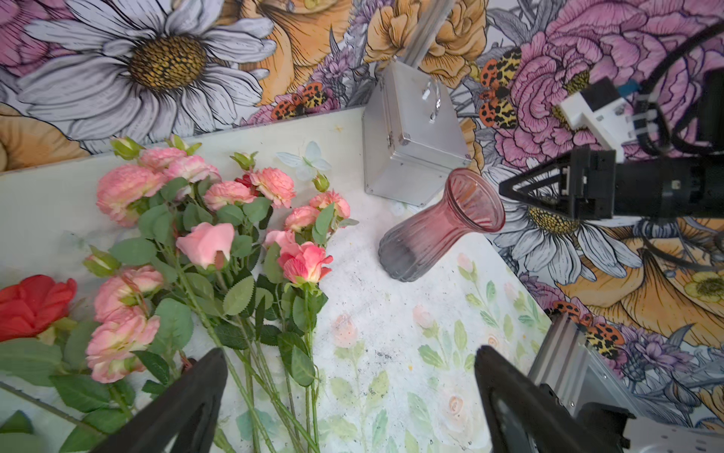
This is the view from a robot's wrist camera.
* **lateral and vertical gripper move to the stems at column 273, row 395:** Left: 9.9 centimetres and down: 22.9 centimetres.
* **depth reading for the pink flowers at column 204, row 244:** 30.6 centimetres.
* **the pink flowers at column 204, row 244 L-R distance from jaws:** Left: 18.0 centimetres.
* **the stems at column 273, row 395 along-axis offset from fingertips:** 12.3 centimetres.
